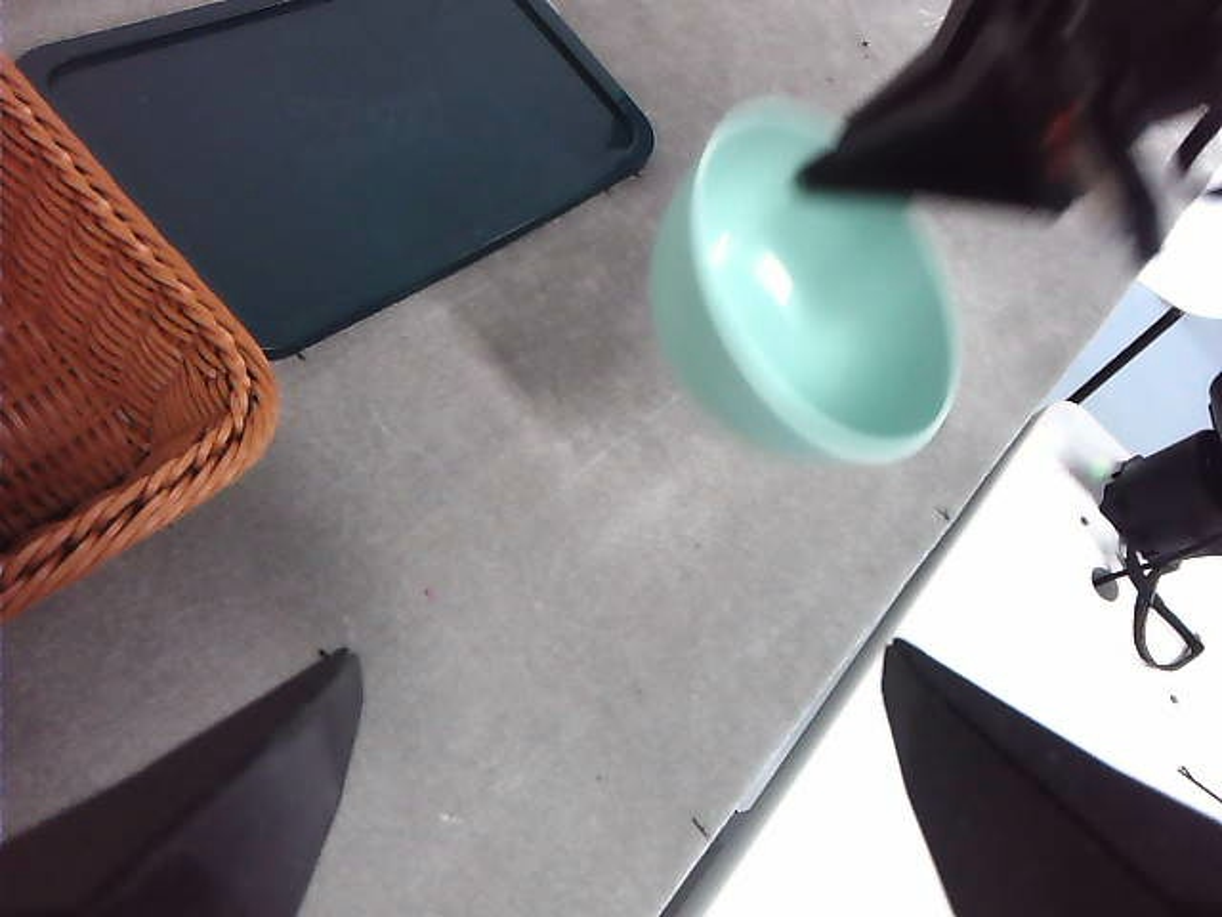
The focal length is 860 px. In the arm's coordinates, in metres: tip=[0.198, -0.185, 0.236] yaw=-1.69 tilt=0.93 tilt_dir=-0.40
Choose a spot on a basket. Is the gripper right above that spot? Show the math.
Basket: at (96, 383)
Spot straight below the gripper: (413, 840)
Error right in the image ≈ -0.131 m
Error up in the image ≈ 0.142 m
Image right, in the arm's axes = (cos(yaw), sin(yaw)) = (cos(-1.69), sin(-1.69)) = (-0.119, -0.993)
Image up, in the arm's axes = (-sin(yaw), cos(yaw)) = (0.993, -0.119)
Move = error right · image right + error up · image up = -0.131 · (-0.119, -0.993) + 0.142 · (0.993, -0.119) = (0.157, 0.113) m
Goal = tip + move = (0.198, -0.185) + (0.157, 0.113) = (0.355, -0.072) m
Distance to move = √(0.157² + 0.113²) = 0.193 m
Lined up (within 0.02 m)? 0.193 ≥ 0.02, so no
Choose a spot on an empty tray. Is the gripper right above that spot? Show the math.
Empty tray: at (323, 155)
Spot straight below the gripper: (413, 840)
Error right in the image ≈ -0.075 m
Error up in the image ≈ 0.282 m
Image right, in the arm's axes = (cos(yaw), sin(yaw)) = (cos(-1.69), sin(-1.69)) = (-0.119, -0.993)
Image up, in the arm's axes = (-sin(yaw), cos(yaw)) = (0.993, -0.119)
Move = error right · image right + error up · image up = -0.075 · (-0.119, -0.993) + 0.282 · (0.993, -0.119) = (0.289, 0.041) m
Goal = tip + move = (0.198, -0.185) + (0.289, 0.041) = (0.487, -0.144) m
Distance to move = √(0.289² + 0.041²) = 0.292 m
Lined up (within 0.02 m)? 0.292 ≥ 0.02, so no
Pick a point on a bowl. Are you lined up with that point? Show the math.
Bowl: at (810, 289)
Spot straight below the gripper: (413, 840)
Error right in the image ≈ 0.130 m
Error up in the image ≈ 0.209 m
Image right, in the arm's axes = (cos(yaw), sin(yaw)) = (cos(-1.69), sin(-1.69)) = (-0.119, -0.993)
Image up, in the arm's axes = (-sin(yaw), cos(yaw)) = (0.993, -0.119)
Move = error right · image right + error up · image up = 0.130 · (-0.119, -0.993) + 0.209 · (0.993, -0.119) = (0.192, -0.154) m
Goal = tip + move = (0.198, -0.185) + (0.192, -0.154) = (0.390, -0.339) m
Distance to move = √(0.192² + (-0.154)²) = 0.246 m
Lined up (within 0.02 m)? 0.246 ≥ 0.02, so no
